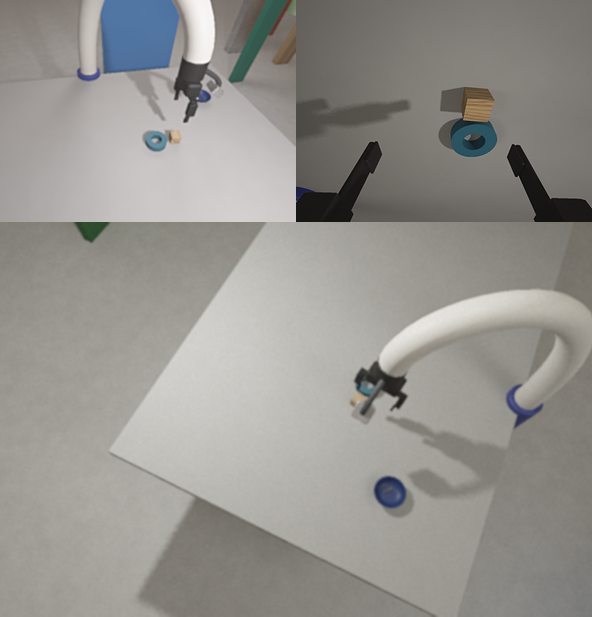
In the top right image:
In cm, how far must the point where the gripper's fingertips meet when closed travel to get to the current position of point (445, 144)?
13.3

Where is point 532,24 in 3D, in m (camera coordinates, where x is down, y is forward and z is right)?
(-0.082, 0.134, 0.085)

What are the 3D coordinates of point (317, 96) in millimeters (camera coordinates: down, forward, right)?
(-19, 179, -161)

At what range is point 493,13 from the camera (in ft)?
0.42

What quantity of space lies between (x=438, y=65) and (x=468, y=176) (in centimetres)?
22.0

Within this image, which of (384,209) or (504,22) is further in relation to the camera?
(384,209)

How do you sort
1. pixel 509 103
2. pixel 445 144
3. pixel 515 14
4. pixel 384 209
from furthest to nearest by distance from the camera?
pixel 384 209 → pixel 445 144 → pixel 509 103 → pixel 515 14

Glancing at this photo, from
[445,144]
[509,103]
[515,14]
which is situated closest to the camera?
[515,14]

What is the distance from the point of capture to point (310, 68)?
15.9 cm

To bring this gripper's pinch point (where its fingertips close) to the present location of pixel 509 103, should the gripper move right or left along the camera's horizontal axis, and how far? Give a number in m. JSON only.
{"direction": "right", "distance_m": 0.085}

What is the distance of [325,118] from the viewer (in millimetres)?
198

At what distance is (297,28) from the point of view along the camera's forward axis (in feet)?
0.45

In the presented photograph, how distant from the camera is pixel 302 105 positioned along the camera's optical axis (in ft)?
0.61

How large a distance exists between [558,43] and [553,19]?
2.4 cm

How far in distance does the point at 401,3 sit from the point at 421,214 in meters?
0.45

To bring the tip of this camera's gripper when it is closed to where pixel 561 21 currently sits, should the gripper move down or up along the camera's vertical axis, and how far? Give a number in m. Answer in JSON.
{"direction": "up", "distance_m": 0.110}

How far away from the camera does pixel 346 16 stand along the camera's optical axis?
132 millimetres

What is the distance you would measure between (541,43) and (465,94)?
0.09 m

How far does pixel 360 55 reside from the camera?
151 millimetres

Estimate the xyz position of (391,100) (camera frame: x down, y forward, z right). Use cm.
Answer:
(-1.3, 18.1, -6.7)

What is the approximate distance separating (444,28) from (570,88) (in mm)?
164

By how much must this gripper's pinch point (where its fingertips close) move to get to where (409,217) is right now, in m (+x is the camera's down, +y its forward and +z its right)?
(0.263, 0.287, -0.094)

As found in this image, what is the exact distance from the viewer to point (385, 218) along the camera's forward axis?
38.9 centimetres

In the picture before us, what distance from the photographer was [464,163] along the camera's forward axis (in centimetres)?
25.2

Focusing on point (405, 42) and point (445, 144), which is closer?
point (405, 42)

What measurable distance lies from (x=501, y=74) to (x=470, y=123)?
0.07 m
